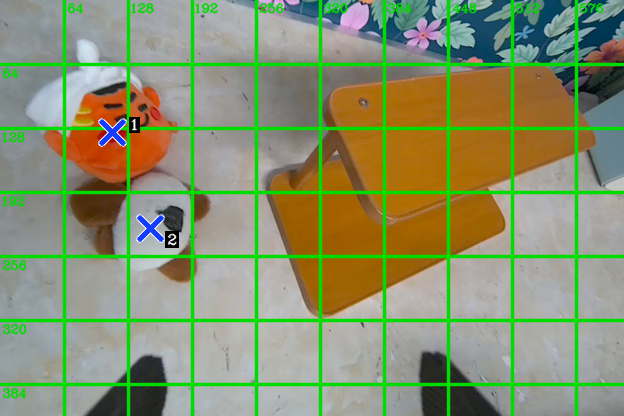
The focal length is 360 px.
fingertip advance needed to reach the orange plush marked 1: 19.2 centimeters
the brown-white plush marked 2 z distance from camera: 27.6 centimeters
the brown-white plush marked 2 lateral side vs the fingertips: Left
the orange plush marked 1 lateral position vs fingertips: Left by 14.1 centimeters
